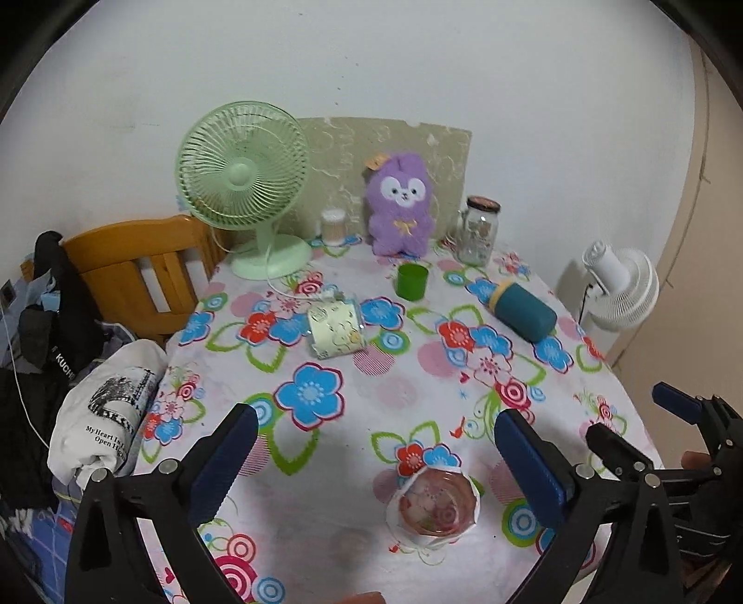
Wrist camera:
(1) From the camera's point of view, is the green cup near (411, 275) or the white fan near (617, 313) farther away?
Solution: The white fan sits farther back.
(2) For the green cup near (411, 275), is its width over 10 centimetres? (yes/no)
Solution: No.
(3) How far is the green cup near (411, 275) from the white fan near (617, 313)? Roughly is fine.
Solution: Close to 66 centimetres.
